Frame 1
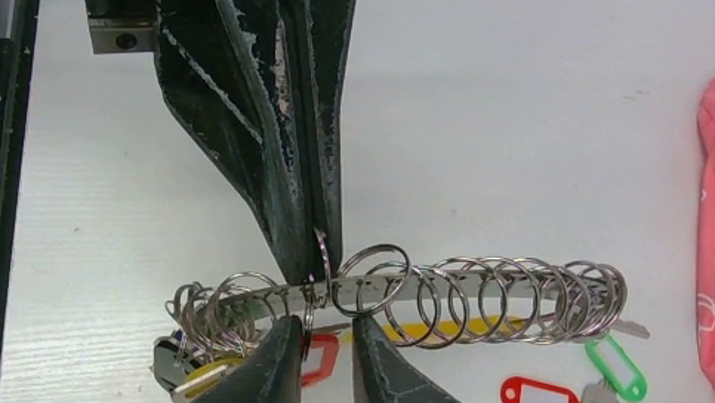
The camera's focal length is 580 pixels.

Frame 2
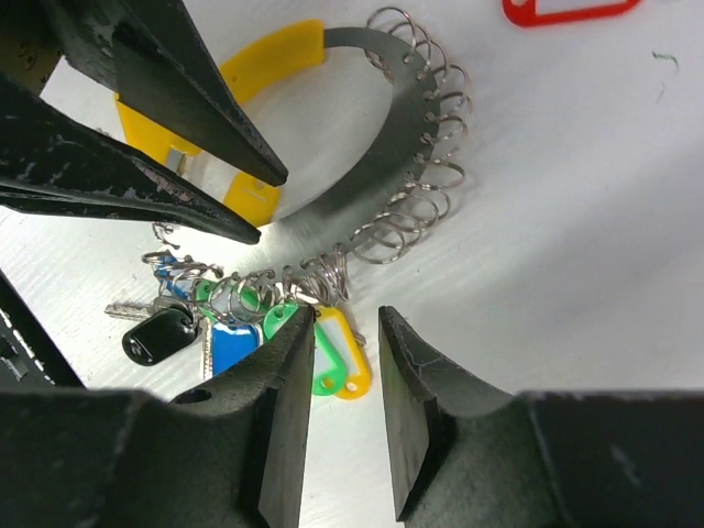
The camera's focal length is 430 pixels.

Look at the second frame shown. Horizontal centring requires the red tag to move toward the left.
